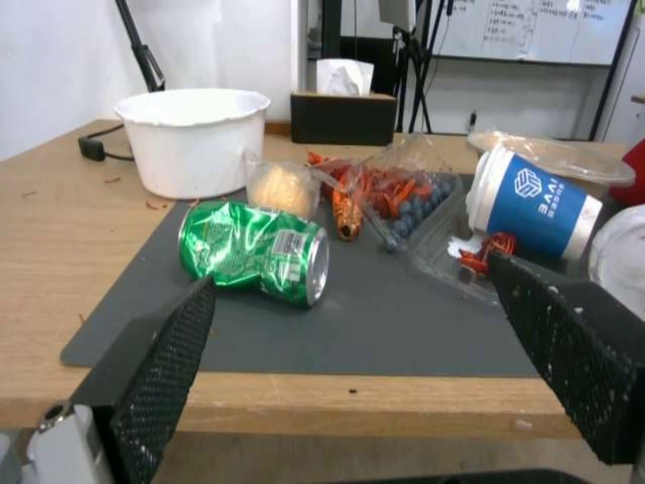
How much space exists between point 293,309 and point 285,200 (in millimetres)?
125

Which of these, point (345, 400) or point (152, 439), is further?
point (345, 400)

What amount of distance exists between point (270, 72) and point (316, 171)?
0.365m

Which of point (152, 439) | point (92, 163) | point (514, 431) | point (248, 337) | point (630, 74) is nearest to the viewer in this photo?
point (152, 439)

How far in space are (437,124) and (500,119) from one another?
548 mm

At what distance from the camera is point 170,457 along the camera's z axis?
103.5 cm

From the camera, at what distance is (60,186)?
0.504 meters

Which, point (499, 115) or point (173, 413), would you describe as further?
point (499, 115)

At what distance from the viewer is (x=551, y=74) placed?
2.620m

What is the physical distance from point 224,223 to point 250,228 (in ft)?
0.089

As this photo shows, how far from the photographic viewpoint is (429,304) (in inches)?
12.56

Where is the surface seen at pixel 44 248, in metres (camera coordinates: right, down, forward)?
(-0.320, 0.002, 0.377)

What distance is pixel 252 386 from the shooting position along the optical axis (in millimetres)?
244

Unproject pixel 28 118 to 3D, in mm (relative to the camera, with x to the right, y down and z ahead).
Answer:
(-715, -235, 797)

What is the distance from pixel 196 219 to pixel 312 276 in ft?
0.400

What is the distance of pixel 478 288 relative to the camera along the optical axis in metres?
0.317

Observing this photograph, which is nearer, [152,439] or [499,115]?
[152,439]

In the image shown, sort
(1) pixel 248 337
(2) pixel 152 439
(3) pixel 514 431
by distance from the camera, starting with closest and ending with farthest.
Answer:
(2) pixel 152 439
(3) pixel 514 431
(1) pixel 248 337

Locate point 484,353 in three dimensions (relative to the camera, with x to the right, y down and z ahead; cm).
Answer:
(13.8, 6.8, 27.3)

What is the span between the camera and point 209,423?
23.7cm

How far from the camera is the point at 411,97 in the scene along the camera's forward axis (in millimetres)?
2480

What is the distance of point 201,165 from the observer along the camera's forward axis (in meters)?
0.451

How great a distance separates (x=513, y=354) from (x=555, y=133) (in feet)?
10.756
